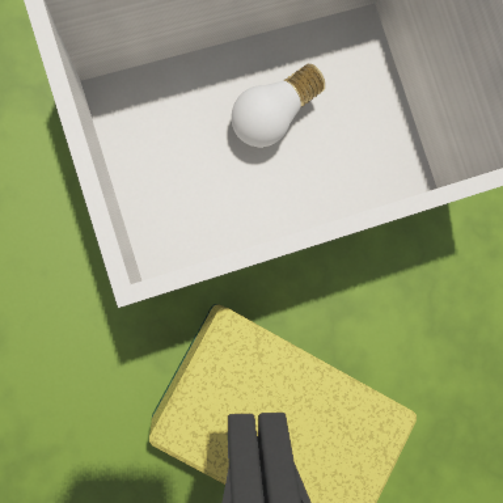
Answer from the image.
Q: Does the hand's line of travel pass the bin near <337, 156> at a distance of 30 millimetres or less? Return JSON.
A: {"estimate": false}
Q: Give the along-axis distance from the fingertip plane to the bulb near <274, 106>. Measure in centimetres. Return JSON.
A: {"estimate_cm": 9.8}
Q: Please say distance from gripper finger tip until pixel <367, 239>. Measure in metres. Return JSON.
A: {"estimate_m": 0.110}
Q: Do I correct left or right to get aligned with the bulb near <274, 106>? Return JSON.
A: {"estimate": "right"}
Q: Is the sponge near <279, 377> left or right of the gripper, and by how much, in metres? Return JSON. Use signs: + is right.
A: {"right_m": 0.013}
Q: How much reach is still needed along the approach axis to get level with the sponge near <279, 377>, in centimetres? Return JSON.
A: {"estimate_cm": 3.2}
